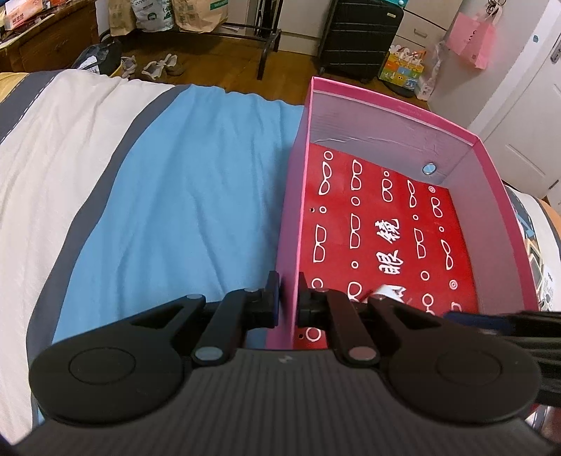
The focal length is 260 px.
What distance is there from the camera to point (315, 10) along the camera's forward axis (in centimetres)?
110.4

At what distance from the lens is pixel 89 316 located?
171 millimetres

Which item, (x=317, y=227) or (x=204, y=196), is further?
(x=204, y=196)

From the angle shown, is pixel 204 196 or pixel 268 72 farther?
pixel 268 72

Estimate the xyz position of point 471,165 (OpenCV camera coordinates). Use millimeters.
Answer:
(214, -57, 237)

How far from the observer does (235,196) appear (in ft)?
0.867

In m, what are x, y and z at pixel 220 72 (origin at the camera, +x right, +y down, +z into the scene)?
(-0.307, -0.709, 1.132)

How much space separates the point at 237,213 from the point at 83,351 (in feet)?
0.689

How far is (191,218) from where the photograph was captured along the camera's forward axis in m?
0.241

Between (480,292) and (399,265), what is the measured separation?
10.1 cm

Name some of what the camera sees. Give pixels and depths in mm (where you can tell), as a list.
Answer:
- adapter [385,293]
- pink box [392,105]: 225 mm
- suitcase [361,35]: 1065 mm

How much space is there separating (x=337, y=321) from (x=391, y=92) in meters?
1.628

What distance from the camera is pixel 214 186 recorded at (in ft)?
0.869

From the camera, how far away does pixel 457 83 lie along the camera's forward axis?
3.564ft

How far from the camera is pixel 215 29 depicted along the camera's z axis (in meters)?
1.204

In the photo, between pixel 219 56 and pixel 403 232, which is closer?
pixel 403 232

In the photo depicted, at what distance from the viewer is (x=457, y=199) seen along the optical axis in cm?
26.1

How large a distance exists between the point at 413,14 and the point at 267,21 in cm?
86.9
